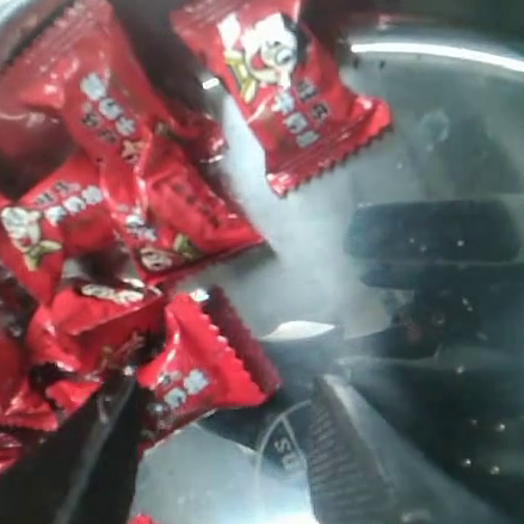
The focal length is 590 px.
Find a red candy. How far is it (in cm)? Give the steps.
Pixel: (210, 367)
Opposite edges: (175, 297), (215, 408)
Span in the image = √((215 - 175)² + (408 - 297)²) = 118 px
Actual span ≈ 2.5 cm
Depth = focal length × actual span / span in the image = 590 × 2.5 / 118 = 12.5 cm
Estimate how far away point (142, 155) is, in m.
0.123
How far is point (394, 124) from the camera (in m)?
0.122
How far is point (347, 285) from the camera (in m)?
0.127
